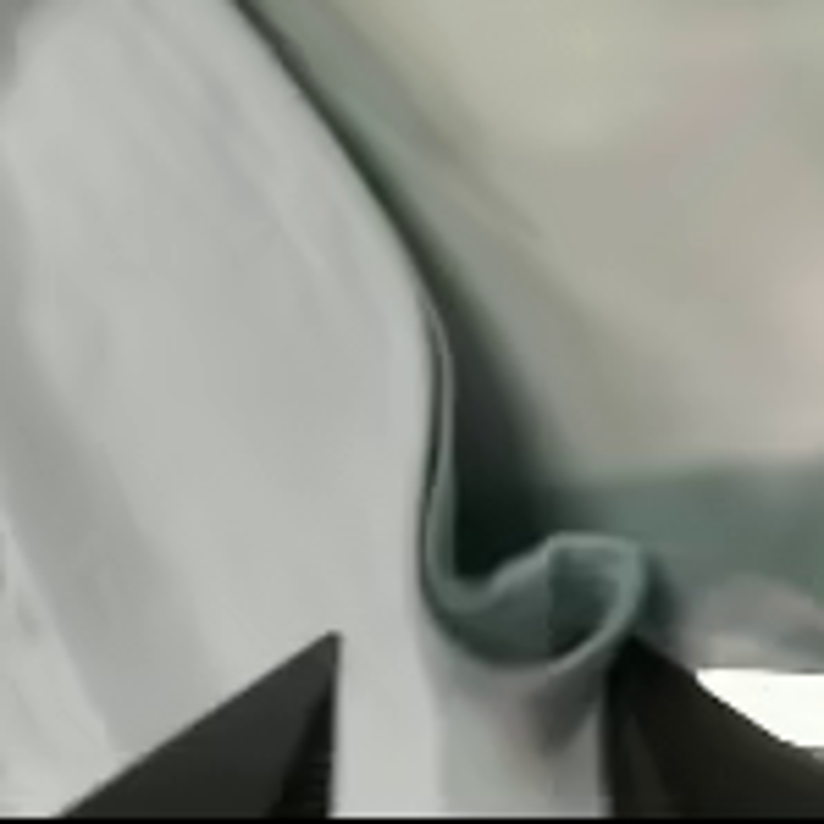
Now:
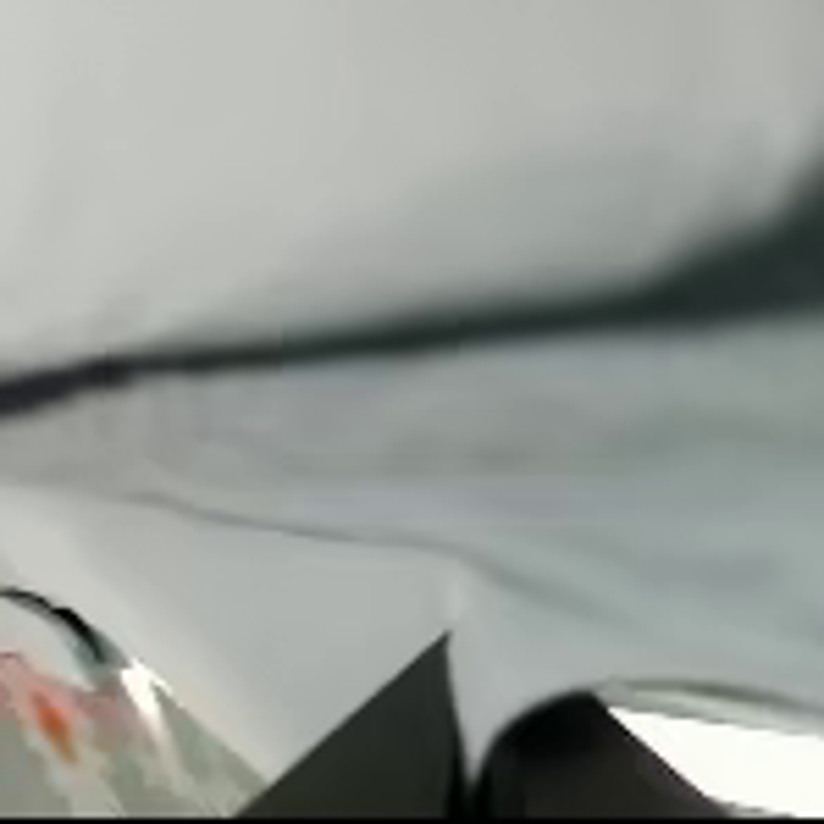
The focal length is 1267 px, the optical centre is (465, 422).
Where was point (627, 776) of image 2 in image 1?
on the gripper
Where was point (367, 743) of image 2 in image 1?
on the gripper
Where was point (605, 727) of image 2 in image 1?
on the gripper
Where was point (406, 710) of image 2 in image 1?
on the gripper
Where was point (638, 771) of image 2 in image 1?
on the gripper
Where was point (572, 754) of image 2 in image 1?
on the gripper
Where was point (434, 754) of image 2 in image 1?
on the gripper
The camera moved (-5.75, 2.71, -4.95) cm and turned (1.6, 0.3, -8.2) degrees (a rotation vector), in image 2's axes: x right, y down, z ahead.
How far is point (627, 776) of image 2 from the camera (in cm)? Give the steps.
Same point in image 1: it moves with the camera, so can't triangulate
Depth by eye ≈ 14.0 cm
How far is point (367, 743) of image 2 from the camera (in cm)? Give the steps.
Same point in image 1: it moves with the camera, so can't triangulate
Depth by eye ≈ 14.9 cm
